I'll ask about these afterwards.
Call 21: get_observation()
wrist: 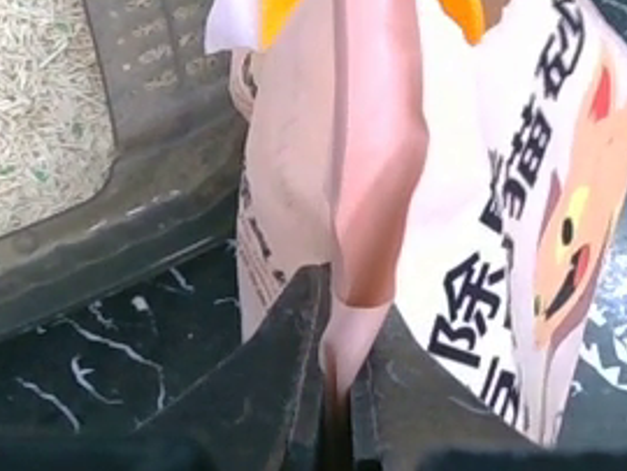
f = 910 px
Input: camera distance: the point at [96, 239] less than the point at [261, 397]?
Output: no
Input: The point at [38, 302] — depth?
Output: roughly 32.0 centimeters
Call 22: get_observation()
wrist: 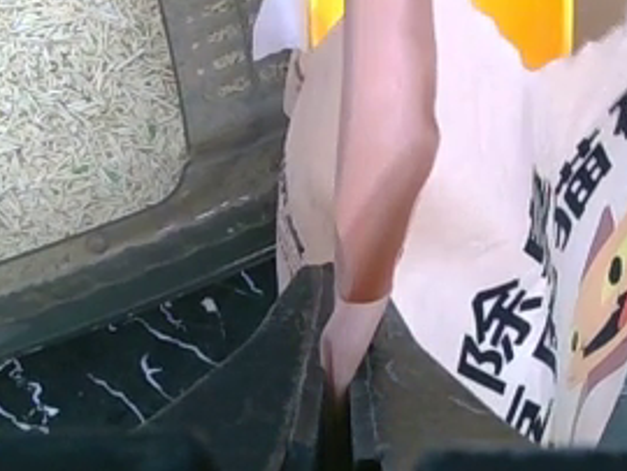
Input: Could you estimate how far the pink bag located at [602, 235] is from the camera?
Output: roughly 23.1 centimeters
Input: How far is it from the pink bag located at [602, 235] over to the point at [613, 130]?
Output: roughly 3.1 centimeters
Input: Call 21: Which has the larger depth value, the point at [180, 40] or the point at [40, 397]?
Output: the point at [40, 397]
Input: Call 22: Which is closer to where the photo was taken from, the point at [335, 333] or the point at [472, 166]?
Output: the point at [335, 333]
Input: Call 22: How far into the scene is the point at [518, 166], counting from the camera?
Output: roughly 17.9 centimeters
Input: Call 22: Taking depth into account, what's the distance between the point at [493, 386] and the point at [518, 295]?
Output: roughly 1.9 centimeters
